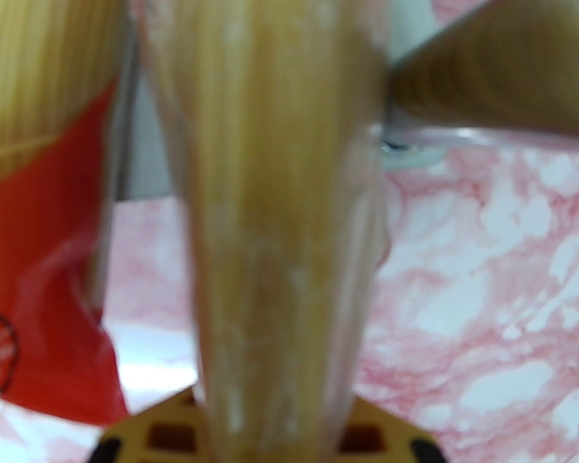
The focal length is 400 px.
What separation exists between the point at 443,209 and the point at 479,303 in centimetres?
6.3

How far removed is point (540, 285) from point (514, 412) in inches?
4.02

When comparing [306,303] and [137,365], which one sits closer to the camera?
[306,303]

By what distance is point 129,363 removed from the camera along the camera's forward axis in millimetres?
192

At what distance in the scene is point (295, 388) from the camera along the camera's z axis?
49 millimetres

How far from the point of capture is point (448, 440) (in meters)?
0.225

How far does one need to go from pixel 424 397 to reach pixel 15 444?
291 mm

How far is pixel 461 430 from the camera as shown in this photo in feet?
0.735

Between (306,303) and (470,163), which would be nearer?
(306,303)

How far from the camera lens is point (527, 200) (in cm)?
19.7

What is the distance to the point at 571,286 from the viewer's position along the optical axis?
213mm

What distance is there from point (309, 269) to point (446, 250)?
0.551 ft

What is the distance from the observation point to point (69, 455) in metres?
0.203

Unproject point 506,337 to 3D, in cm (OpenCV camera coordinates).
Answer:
(13.8, 6.9, 21.3)

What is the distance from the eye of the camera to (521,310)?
0.210m

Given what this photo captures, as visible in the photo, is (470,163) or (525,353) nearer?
(470,163)

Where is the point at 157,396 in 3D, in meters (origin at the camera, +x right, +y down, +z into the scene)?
(-0.073, 0.094, 0.198)

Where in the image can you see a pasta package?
(506, 96)
